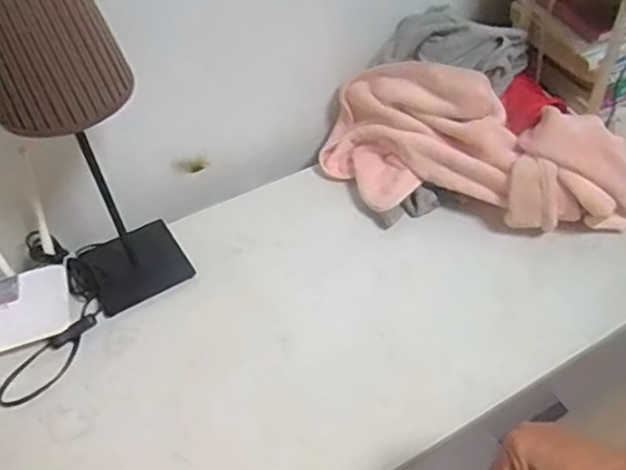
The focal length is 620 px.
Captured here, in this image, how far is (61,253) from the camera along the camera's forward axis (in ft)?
3.046

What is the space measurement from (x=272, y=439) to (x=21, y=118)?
1.492 feet

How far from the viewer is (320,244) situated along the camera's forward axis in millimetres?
947

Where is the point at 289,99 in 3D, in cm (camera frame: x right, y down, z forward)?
(-3.6, -22.3, 103.1)

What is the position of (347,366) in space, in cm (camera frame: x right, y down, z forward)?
(4.7, 17.3, 81.7)

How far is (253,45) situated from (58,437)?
24.79 inches

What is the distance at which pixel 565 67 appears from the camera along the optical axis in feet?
3.274

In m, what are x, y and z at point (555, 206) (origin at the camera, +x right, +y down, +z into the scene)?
(0.359, -0.042, 0.887)

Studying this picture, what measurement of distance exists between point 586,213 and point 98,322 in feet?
2.336

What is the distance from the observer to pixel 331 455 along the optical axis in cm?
75.5

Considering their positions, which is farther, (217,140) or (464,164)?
(217,140)

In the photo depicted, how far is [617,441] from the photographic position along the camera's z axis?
136.0 centimetres

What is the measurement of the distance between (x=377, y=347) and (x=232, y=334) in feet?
0.644

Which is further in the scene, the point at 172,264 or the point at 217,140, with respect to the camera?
the point at 217,140

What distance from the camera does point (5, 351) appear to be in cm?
83.4

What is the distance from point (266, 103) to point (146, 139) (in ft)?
0.661

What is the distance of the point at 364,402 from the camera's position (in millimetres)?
787

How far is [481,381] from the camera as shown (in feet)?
2.559

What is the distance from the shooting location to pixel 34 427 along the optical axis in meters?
0.766

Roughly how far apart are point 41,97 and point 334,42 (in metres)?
0.497

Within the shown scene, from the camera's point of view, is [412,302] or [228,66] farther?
[228,66]
